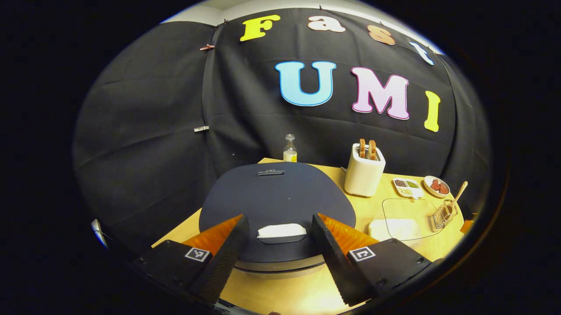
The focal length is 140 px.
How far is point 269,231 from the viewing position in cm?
14.0

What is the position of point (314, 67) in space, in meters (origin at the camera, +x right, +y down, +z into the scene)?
(0.184, -0.564, 0.585)

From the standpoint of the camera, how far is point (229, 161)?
37.30 inches

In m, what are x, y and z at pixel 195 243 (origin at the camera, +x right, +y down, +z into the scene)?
(-0.068, 0.076, 0.077)

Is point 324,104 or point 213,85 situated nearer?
point 324,104

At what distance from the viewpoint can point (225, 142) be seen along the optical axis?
896mm

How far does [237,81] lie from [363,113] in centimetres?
77.0

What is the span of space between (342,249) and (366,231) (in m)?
0.332

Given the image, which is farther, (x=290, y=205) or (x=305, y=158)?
(x=305, y=158)

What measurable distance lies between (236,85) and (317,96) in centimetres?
50.7

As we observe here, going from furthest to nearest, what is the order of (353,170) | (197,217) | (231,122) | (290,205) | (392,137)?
(231,122), (392,137), (353,170), (197,217), (290,205)

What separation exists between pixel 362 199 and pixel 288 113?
24.14 inches

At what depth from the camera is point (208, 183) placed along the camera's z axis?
2.956ft

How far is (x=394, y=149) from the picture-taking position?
612 millimetres

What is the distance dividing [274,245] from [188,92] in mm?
967

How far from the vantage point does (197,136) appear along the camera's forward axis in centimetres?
78.1

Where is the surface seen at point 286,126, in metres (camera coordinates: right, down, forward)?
(0.037, -0.211, 0.774)

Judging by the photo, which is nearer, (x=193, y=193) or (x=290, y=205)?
(x=290, y=205)

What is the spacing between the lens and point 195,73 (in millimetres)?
631

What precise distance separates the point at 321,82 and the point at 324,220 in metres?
0.745

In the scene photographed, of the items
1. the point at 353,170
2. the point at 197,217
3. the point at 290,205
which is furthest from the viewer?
the point at 353,170

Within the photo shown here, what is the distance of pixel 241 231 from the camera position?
0.117 metres

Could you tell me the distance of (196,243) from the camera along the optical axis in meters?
0.077
